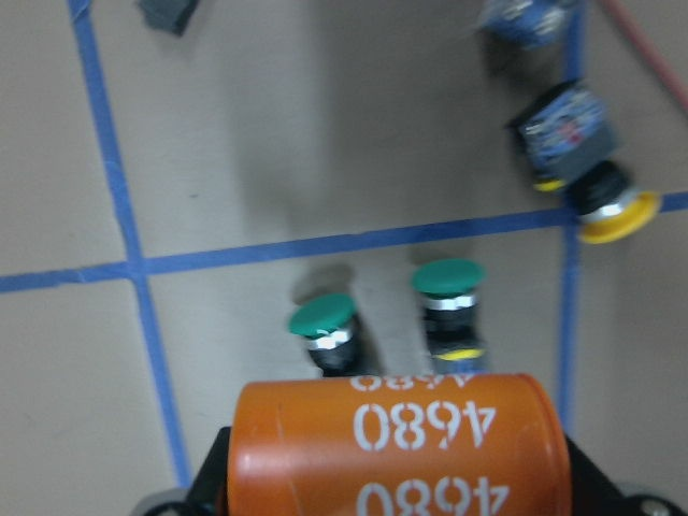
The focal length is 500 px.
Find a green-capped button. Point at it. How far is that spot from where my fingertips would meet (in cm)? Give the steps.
Where the fingertips would meet: pixel (385, 438), depth: about 16.0 cm
Green-capped button: pixel (328, 312), depth: about 26.0 cm
Ahead = object depth - fingertip depth = 26.0 - 16.0 = 10.0 cm
Right of the fingertips: about -2.2 cm
Down from the fingertips: about -3.0 cm
Distance = sqrt(ahead^2 + right^2 + down^2) = sqrt(10.0^2 + (-2.2)^2 + (-3.0)^2) = 10.7 cm
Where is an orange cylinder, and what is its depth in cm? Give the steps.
Pixel: (464, 445)
Edge pixels: (230, 445), (564, 445)
Size in the image = 564 - 230 = 334 px
True size: about 7.4 cm
Depth = focal length * true size / size in the image = 500 * 7.4 / 334 = 11.1 cm
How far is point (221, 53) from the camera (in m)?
0.248
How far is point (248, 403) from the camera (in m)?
0.119
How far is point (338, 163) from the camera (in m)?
0.265
